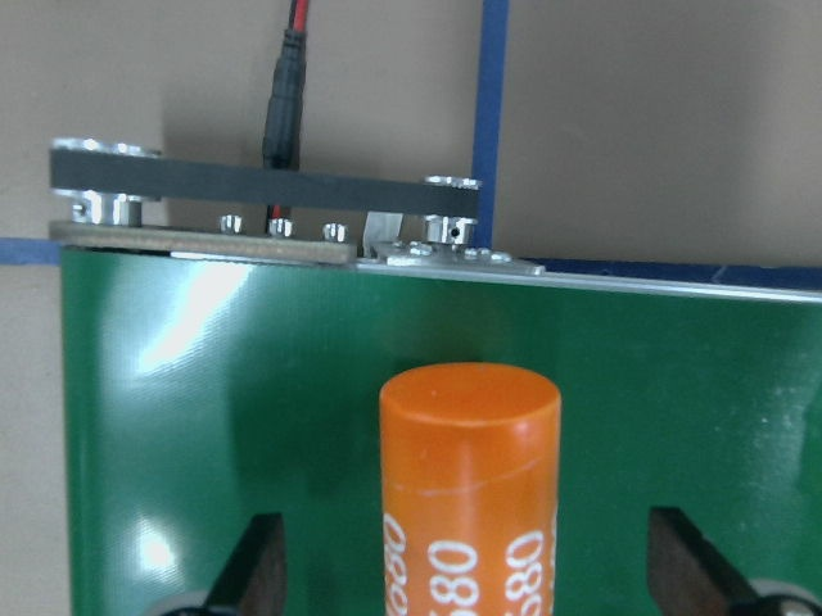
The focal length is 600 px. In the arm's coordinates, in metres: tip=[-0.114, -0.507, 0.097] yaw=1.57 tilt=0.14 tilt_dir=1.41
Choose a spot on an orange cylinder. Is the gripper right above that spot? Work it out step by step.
Orange cylinder: at (469, 430)
Going straight down, the gripper lands at: (460, 523)
Error right in the image ≈ -0.003 m
Error up in the image ≈ 0.035 m
Image right, in the arm's axes = (cos(yaw), sin(yaw)) = (cos(1.57), sin(1.57)) = (0.001, 1.000)
Image up, in the arm's axes = (-sin(yaw), cos(yaw)) = (-1.000, 0.001)
Move = error right × image right + error up × image up = -0.003 × (0.001, 1.000) + 0.035 × (-1.000, 0.001) = (-0.035, -0.003) m
Goal = tip + move = (-0.114, -0.507) + (-0.035, -0.003) = (-0.149, -0.510) m
Length of the move = √((-0.035)² + (-0.003)²) = 0.035 m
Lined up (within 0.02 m)? 0.035 ≥ 0.02, so no
